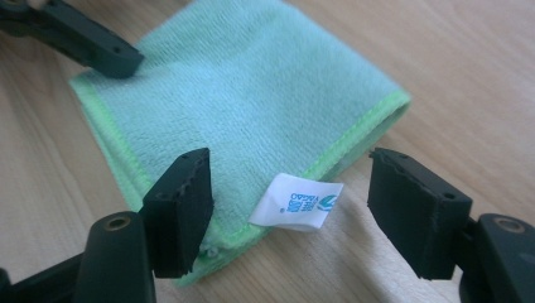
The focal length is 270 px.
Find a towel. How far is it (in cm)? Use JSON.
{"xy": [250, 87], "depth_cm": 13.4}
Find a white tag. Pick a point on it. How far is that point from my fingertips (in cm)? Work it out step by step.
Where the fingertips would meet: pixel (288, 172), depth ≈ 11.2 cm
White tag: pixel (295, 205), depth ≈ 9.0 cm
Ahead = object depth − fingertip depth = 9.0 − 11.2 = -2.2 cm
Right of the fingertips ≈ 0.1 cm
Down from the fingertips ≈ 0.9 cm
Straight-line distance = √(ahead² + right² + down²) = √((-2.2)² + 0.1² + 0.9²) = 2.4 cm
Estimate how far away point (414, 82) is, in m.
0.152
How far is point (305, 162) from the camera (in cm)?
11.8
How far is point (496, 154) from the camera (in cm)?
13.0
